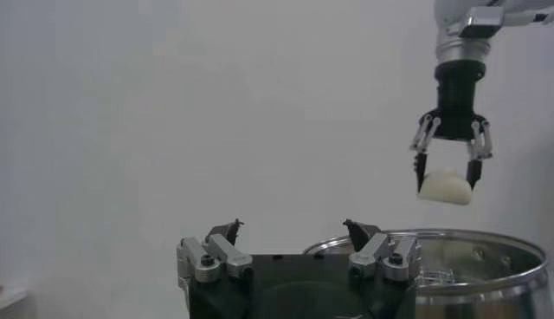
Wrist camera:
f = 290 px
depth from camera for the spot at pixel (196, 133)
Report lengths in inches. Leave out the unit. 27.6
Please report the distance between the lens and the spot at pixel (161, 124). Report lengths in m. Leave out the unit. 0.688
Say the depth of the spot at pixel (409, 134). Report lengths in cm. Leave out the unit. 77.9
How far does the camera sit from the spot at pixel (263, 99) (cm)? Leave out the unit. 72.7
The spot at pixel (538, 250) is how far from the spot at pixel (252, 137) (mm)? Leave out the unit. 562
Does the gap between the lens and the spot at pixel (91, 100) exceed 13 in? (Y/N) Y
